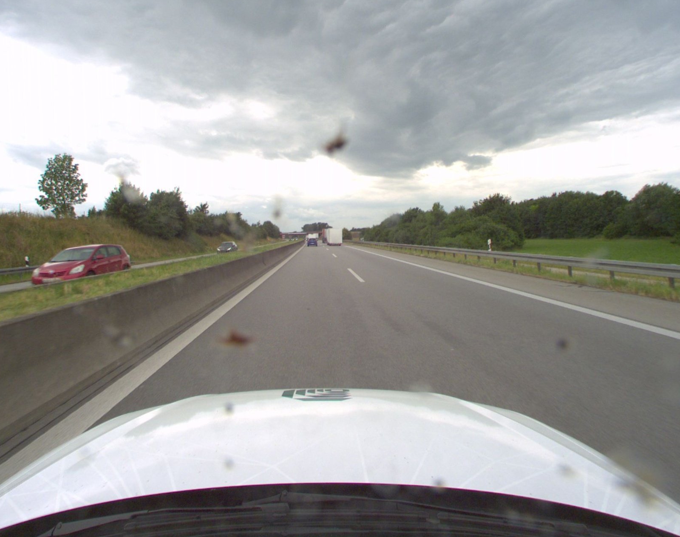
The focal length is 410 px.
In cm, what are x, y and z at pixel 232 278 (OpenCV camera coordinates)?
(-333, 27, 1239)

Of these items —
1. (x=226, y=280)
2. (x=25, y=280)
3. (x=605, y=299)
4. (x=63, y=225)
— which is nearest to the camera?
(x=605, y=299)

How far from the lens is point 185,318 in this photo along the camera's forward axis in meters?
7.43

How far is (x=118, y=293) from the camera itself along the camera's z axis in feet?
17.6

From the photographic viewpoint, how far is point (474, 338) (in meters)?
6.22

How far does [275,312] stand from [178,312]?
193 centimetres

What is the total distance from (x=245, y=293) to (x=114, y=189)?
48537 mm

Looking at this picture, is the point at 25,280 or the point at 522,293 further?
the point at 25,280

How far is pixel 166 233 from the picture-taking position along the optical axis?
59040mm

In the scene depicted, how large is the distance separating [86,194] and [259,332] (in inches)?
1947

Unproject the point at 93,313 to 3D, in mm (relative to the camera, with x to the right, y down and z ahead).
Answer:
(-2928, 522, 4726)

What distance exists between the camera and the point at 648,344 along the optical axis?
591 centimetres

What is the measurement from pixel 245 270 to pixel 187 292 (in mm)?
6560

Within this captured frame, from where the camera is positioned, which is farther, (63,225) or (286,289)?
(63,225)

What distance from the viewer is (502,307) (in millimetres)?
8774

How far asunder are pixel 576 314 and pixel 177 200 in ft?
215

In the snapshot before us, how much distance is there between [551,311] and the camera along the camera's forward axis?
841cm

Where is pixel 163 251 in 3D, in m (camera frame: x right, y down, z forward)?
(-22.68, -2.17, 51.00)

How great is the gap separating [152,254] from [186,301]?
13.4 metres

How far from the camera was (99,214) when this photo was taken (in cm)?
5512

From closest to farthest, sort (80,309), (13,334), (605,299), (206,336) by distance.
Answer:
(13,334)
(80,309)
(206,336)
(605,299)

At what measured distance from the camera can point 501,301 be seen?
9.54m

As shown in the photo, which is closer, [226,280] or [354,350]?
[354,350]
